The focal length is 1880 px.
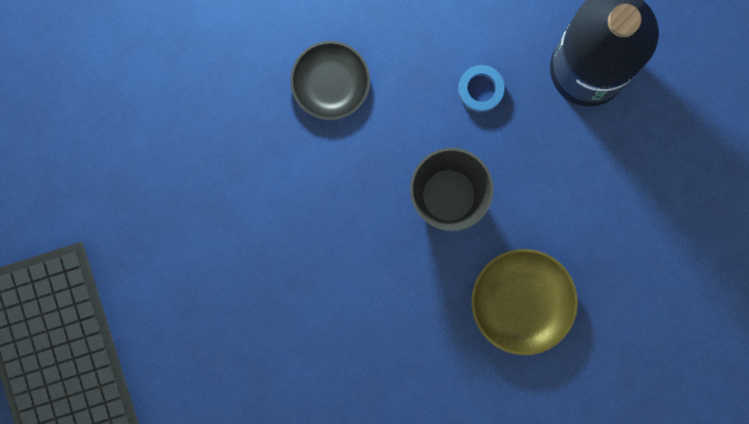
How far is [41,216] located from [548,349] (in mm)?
585

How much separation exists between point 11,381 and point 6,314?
0.244 ft

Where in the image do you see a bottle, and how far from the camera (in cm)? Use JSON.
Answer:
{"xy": [603, 49], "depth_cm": 185.3}

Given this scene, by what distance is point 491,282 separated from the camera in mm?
2092

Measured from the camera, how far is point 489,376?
209.2cm

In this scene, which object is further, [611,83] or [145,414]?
[145,414]

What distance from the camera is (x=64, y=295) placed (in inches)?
81.99

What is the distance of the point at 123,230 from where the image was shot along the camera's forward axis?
6.906 ft

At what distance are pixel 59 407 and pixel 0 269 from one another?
0.167 metres

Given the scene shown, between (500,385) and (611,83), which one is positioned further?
(500,385)

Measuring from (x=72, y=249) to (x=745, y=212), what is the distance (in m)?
0.753

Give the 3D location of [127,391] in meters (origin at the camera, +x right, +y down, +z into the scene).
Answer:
(-0.273, 0.199, 2.079)

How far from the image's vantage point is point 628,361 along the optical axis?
2094mm

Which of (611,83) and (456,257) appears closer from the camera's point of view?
(611,83)

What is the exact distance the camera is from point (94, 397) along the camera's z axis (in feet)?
6.805

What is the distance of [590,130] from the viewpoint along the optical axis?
2113 mm

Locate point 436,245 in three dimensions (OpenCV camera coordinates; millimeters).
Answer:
(70, 37, 2103)

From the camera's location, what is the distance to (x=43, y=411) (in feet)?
6.801
